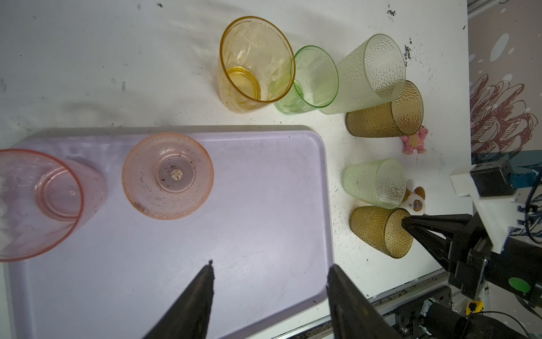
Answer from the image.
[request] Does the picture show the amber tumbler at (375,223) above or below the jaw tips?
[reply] Above
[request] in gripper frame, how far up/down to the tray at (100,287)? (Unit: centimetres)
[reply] Down 12 centimetres
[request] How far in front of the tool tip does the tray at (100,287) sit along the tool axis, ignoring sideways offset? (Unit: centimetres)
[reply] 7 centimetres
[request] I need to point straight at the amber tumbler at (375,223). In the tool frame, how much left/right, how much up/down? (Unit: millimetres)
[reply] Right 169 millimetres and down 123 millimetres
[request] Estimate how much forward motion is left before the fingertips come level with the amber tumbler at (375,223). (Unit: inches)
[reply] 7 inches
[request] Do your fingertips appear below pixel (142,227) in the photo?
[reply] Yes
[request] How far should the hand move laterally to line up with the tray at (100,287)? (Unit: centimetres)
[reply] Left 19 centimetres
